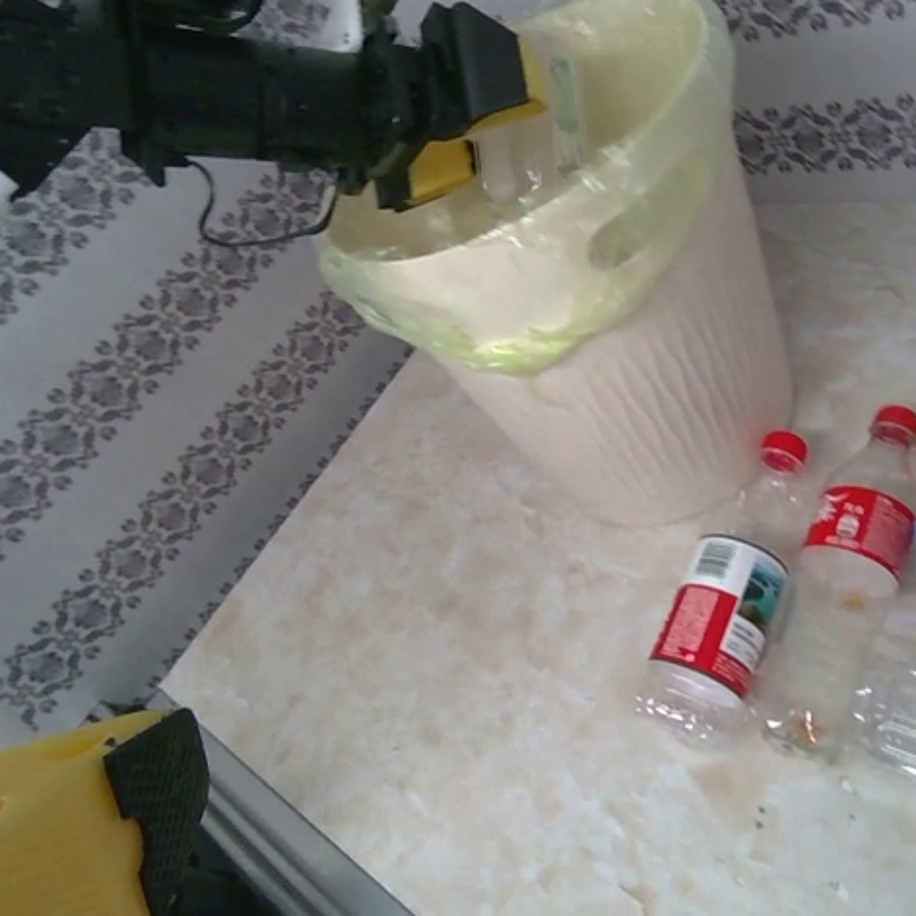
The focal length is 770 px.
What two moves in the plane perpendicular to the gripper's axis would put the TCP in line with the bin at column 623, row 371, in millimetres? To center the bin at column 623, row 371 on the tool axis, the gripper moves 36 mm to the right and 79 mm down.
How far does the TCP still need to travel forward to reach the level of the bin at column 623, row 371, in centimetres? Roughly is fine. Something like 36 cm.
